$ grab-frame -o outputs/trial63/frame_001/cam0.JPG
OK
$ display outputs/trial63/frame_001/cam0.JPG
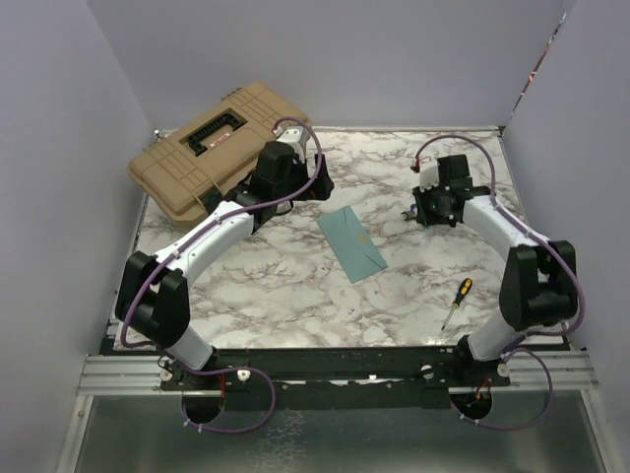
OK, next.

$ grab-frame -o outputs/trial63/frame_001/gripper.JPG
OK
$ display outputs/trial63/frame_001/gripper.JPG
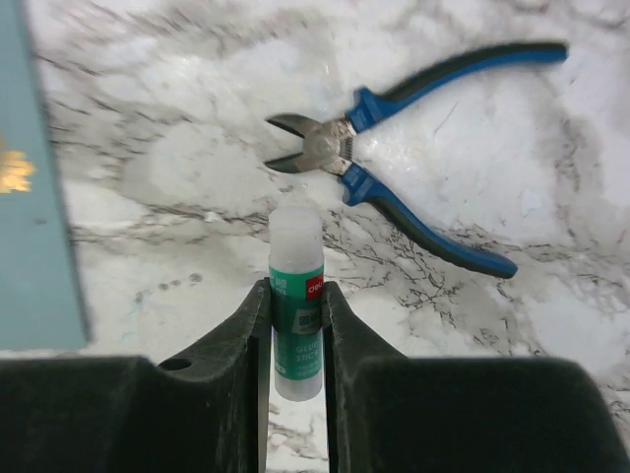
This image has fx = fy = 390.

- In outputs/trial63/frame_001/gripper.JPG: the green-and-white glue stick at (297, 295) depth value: 132 mm.
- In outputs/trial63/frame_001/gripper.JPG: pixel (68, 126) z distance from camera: 197 mm.
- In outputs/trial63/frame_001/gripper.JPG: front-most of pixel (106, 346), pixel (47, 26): Pixel (47, 26).
